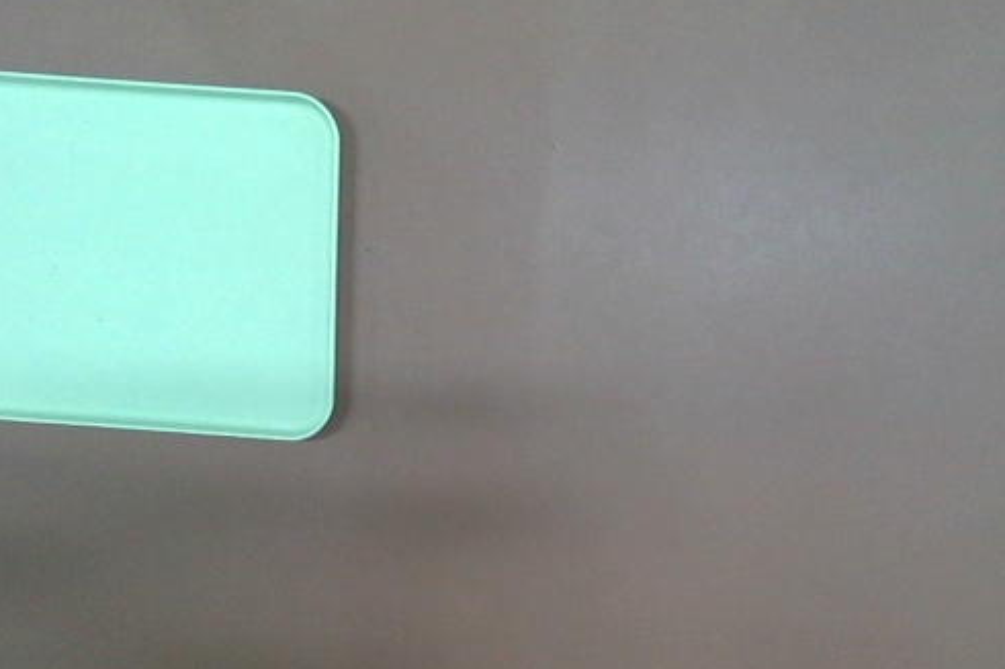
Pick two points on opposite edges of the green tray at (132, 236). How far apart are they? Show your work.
Actual span ~ 26.7 cm
Edges: (118, 426), (142, 85)
Apparent span = sqrt((142 - 118)**2 + (426 - 85)**2) = 342 px
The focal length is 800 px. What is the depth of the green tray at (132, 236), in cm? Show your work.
Depth = focal length * actual span / apparent span = 800 * 26.7 / 342 = 62.5 cm
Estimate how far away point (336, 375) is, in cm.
63.3
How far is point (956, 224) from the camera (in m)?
0.603
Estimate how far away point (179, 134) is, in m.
0.601
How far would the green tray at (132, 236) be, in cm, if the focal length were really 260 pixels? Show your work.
Depth = focal length * actual span / apparent span = 260 * 26.7 / 342 = 20.3 cm
